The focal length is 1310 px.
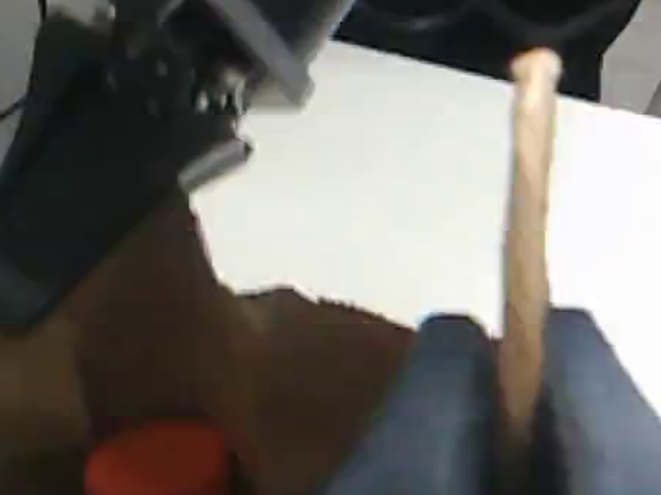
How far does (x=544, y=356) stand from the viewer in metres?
0.106

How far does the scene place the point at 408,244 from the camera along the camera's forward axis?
719mm

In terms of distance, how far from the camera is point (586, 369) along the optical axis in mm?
104

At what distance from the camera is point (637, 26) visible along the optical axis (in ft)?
7.582

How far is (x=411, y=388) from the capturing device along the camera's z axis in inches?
3.99

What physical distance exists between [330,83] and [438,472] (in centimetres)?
76.0

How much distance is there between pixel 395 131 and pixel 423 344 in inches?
27.29

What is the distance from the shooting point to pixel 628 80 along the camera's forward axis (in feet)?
7.165

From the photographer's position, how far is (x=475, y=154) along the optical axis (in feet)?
2.547

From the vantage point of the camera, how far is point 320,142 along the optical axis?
79.2 centimetres

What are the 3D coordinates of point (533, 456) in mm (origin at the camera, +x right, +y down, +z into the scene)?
(15, 16, 101)

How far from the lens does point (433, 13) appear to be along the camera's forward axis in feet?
3.139

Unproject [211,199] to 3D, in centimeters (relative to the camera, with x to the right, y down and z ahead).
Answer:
(-6.7, -2.8, 75.9)

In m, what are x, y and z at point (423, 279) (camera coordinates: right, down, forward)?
(0.049, 0.017, 0.699)
